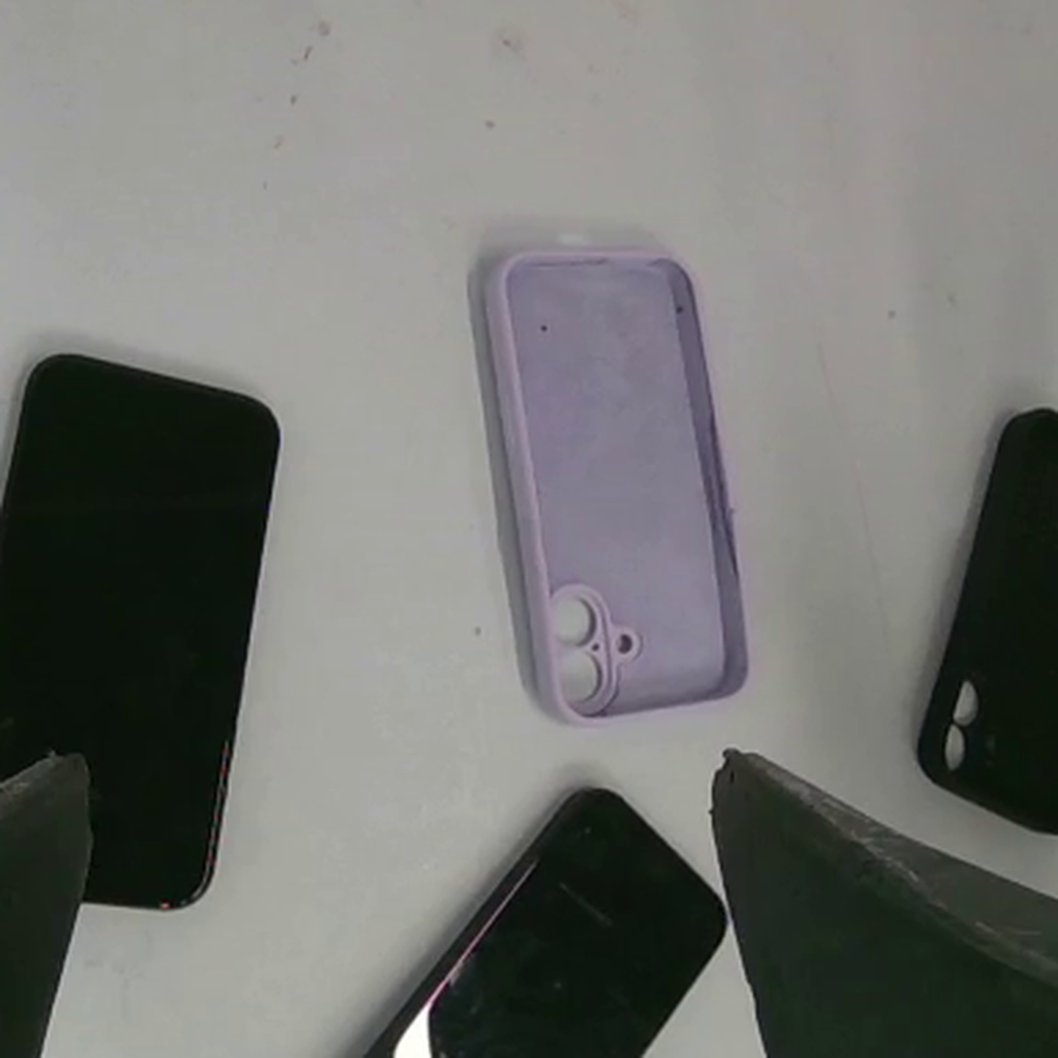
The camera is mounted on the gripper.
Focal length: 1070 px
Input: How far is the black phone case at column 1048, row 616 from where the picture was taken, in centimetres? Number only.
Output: 39.1
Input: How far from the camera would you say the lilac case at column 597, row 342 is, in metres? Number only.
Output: 0.350
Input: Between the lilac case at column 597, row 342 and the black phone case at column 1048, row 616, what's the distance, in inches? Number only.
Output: 7.9
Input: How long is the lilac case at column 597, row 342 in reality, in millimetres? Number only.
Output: 152
